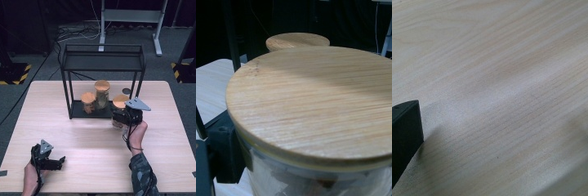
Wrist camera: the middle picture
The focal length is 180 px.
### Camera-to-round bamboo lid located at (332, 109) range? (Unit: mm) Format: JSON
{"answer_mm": 59}

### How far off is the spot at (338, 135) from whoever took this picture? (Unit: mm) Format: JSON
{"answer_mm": 50}

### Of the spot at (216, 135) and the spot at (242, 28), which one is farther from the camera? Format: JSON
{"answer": "spot at (242, 28)"}

